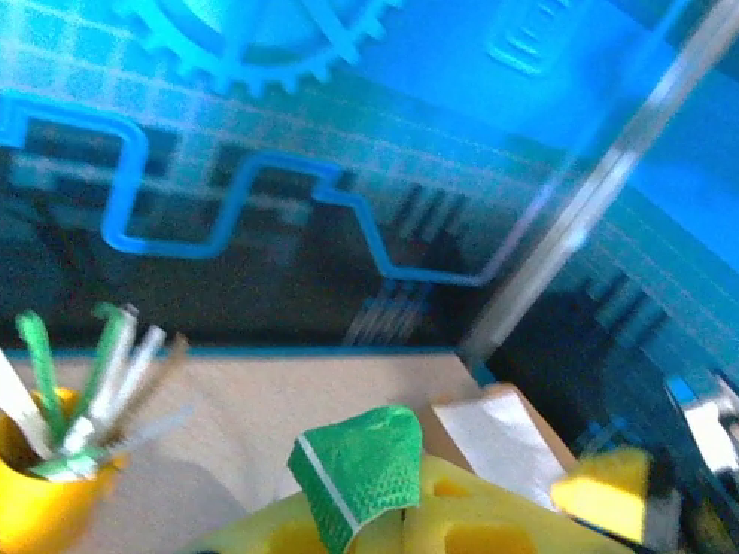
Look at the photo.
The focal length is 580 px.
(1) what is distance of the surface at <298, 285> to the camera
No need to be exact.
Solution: 0.79 m
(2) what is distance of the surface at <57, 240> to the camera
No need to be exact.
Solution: 0.60 m
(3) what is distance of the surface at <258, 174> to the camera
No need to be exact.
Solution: 0.65 m
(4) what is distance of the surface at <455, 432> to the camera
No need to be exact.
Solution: 0.80 m
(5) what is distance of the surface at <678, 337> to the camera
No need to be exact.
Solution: 0.80 m
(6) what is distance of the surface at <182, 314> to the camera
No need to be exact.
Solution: 0.74 m
